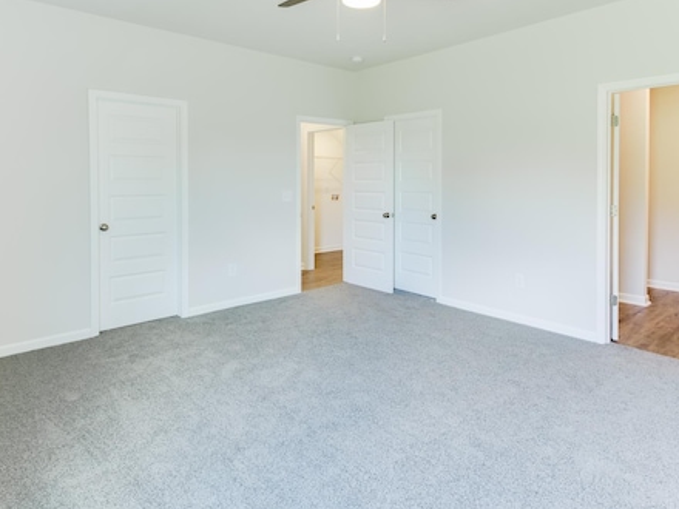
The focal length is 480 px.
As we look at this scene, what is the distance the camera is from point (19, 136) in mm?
3738

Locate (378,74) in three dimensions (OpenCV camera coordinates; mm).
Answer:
(474, -2138, 5694)

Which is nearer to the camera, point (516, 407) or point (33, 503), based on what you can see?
point (33, 503)

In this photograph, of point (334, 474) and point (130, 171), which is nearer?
point (334, 474)

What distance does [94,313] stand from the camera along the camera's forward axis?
13.9 feet

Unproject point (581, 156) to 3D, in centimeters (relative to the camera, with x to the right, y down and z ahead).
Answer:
(201, -81, 391)

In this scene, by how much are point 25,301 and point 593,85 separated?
4803 mm

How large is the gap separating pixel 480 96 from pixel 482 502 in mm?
3744

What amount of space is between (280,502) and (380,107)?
470 cm

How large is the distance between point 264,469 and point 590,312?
303 centimetres

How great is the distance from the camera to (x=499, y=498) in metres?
1.99

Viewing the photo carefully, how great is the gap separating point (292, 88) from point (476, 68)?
200 cm

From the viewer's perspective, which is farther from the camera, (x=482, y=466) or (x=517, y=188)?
(x=517, y=188)

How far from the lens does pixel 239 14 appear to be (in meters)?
3.95

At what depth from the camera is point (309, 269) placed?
289 inches

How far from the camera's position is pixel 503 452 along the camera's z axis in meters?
2.33

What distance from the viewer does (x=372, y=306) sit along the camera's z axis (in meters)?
5.15

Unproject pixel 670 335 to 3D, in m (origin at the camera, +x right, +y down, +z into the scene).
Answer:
(2.86, 0.70, 4.06)

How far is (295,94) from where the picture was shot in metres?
5.42

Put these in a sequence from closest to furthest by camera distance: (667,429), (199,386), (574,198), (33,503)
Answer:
(33,503) < (667,429) < (199,386) < (574,198)

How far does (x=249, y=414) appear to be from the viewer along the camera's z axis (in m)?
2.78

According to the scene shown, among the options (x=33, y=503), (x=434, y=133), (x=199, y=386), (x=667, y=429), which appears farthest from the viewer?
(x=434, y=133)

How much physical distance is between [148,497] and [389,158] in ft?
14.3
